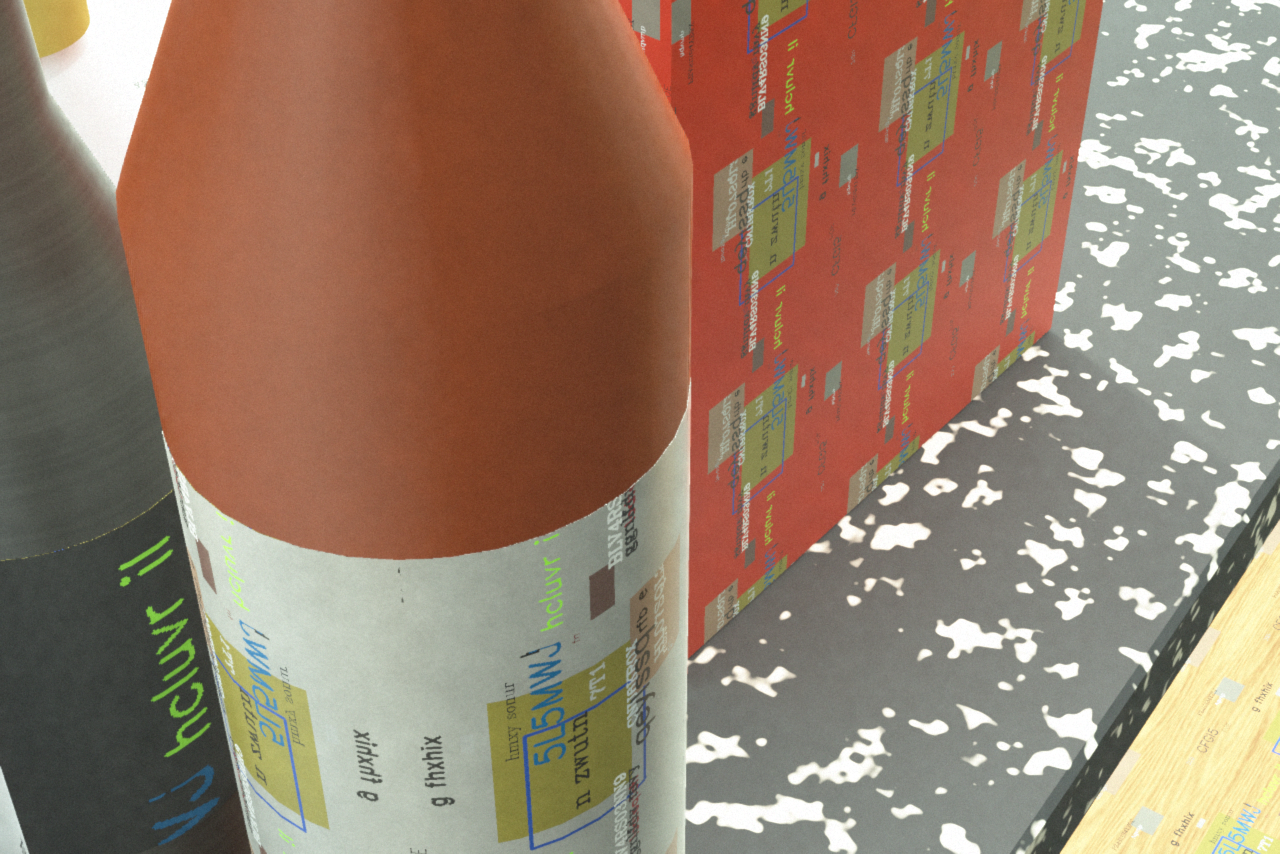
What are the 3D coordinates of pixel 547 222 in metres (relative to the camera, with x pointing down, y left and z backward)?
(-0.024, 0.011, -0.230)

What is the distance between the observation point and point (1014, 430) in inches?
19.89

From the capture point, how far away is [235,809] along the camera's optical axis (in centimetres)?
36.5

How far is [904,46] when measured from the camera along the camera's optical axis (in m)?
0.403

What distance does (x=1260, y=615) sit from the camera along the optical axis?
1.775m

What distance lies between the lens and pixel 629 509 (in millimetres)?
264

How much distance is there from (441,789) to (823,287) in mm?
176

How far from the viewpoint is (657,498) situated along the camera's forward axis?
27.0cm

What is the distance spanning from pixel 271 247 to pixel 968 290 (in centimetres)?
28.4

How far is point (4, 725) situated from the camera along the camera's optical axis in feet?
1.073

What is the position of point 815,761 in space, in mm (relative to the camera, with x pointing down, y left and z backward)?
(72, -38, -419)

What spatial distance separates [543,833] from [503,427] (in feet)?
0.263

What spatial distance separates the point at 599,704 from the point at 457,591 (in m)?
0.037

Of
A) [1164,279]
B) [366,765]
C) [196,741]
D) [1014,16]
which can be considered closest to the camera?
[366,765]

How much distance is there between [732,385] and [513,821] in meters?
0.141

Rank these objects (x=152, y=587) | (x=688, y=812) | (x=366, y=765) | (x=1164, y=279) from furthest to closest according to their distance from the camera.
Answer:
(x=1164, y=279) > (x=688, y=812) > (x=152, y=587) > (x=366, y=765)

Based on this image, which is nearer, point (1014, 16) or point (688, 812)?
point (688, 812)

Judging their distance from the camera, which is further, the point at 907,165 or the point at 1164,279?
the point at 1164,279

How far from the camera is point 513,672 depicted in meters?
0.268

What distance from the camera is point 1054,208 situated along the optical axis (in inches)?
19.84

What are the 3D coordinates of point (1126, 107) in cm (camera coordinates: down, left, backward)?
(-10.4, -15.9, -63.2)

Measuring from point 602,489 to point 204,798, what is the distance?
0.448 ft
